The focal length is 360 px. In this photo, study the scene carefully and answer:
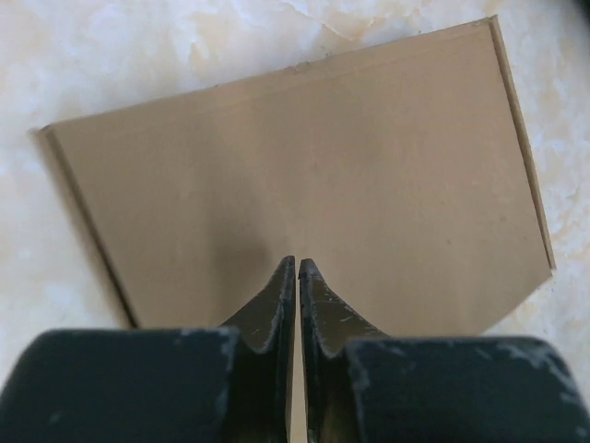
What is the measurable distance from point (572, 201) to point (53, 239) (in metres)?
0.443

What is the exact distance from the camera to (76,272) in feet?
0.633

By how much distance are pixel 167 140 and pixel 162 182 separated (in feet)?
0.059

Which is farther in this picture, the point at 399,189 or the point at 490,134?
the point at 490,134

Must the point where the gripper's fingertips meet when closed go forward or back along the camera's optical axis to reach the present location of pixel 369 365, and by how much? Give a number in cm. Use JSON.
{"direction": "back", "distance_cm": 11.7}

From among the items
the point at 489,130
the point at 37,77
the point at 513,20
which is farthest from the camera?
the point at 513,20

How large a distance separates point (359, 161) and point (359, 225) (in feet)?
0.116

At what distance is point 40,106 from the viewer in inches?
7.34

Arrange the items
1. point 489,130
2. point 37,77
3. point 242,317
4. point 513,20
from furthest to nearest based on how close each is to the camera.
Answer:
point 513,20
point 489,130
point 37,77
point 242,317

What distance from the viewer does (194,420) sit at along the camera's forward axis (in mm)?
29

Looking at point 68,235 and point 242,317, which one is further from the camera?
point 68,235

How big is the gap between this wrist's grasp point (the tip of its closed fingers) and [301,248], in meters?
0.033

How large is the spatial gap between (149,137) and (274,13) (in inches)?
5.57

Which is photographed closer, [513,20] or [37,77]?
[37,77]

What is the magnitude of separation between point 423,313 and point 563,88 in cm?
30.0

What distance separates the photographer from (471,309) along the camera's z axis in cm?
23.6

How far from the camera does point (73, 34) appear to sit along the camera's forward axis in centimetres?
19.2

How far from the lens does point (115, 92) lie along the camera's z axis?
200 millimetres

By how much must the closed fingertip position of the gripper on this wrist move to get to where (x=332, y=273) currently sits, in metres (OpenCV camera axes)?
(0.016, 0.008, 0.041)

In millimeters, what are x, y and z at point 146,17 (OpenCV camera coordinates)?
(-89, -119, 206)

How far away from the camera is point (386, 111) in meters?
0.207

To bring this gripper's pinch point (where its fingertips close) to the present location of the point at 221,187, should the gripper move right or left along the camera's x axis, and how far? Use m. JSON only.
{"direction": "left", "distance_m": 0.036}

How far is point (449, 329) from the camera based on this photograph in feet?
0.745

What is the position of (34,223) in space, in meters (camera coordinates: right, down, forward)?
(-0.138, 0.001, 0.185)

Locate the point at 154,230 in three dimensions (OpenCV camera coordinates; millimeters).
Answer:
(-61, 3, 152)

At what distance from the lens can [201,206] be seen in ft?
0.524

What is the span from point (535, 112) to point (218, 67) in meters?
0.297
